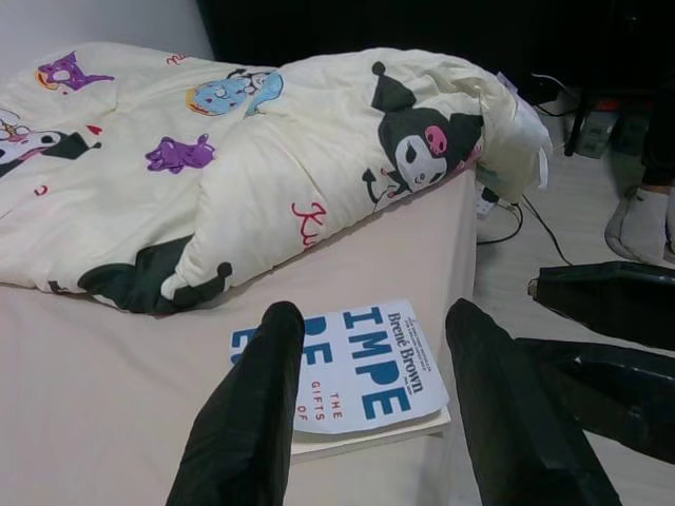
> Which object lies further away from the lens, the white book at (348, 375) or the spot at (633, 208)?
spot at (633, 208)
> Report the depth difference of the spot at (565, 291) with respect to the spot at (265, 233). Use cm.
-32.5
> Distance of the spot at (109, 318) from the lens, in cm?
47.8
